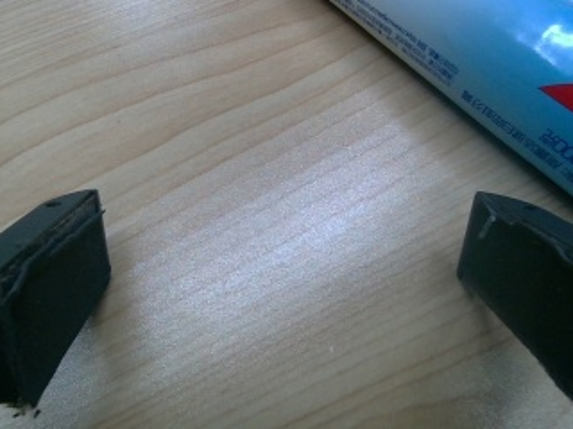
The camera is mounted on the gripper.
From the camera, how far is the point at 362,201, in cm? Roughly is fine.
Somewhere near 11 cm.
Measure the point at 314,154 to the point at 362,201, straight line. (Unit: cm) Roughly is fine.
2 cm
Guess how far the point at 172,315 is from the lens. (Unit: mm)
95 mm.
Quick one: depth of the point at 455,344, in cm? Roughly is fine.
I'd estimate 10 cm.
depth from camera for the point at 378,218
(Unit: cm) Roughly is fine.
Depth: 11 cm.
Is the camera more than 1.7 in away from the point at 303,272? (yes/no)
Yes.
